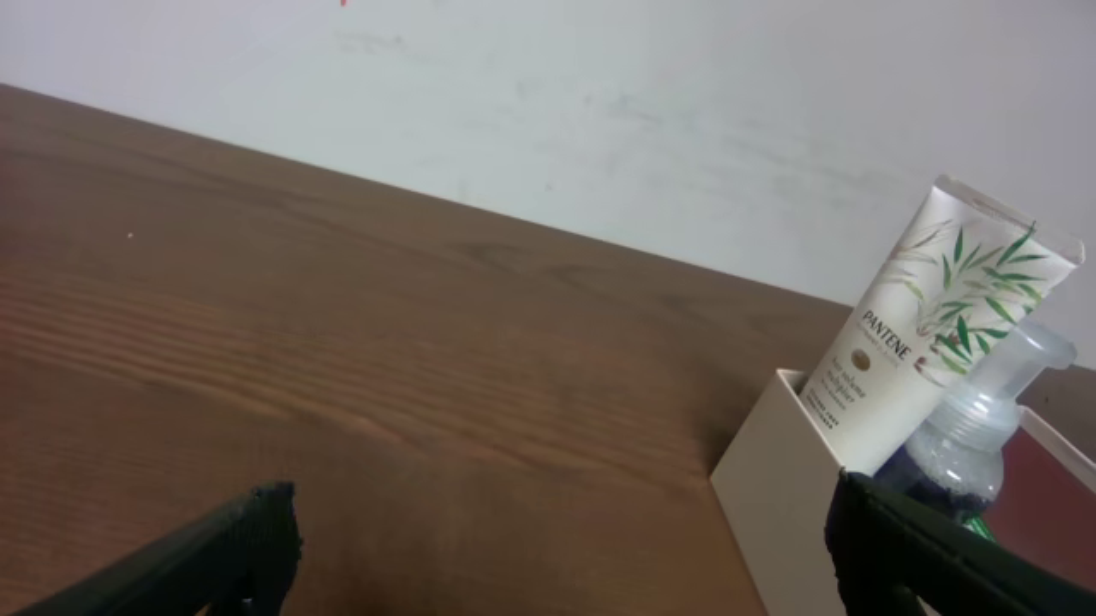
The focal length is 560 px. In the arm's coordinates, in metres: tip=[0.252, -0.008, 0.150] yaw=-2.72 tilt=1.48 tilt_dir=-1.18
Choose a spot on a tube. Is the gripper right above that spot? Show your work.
Tube: at (976, 264)
Spot straight below the gripper: below the image
Gap right in the image ≈ 0.170 m
Gap up in the image ≈ 0.134 m
Image right, in the arm's axes = (cos(yaw), sin(yaw)) = (cos(-2.72), sin(-2.72)) = (-0.912, -0.409)
Image up, in the arm's axes = (-sin(yaw), cos(yaw)) = (0.409, -0.912)
Move = gap right × image right + gap up × image up = 0.170 × (-0.912, -0.409) + 0.134 × (0.409, -0.912) = (-0.100, -0.192) m
Goal = tip + move = (0.252, -0.008) + (-0.100, -0.192) = (0.152, -0.200) m
Distance to move = √((-0.100)² + (-0.192)²) = 0.216 m
Lined up (within 0.02 m)? 0.216 ≥ 0.02, so no
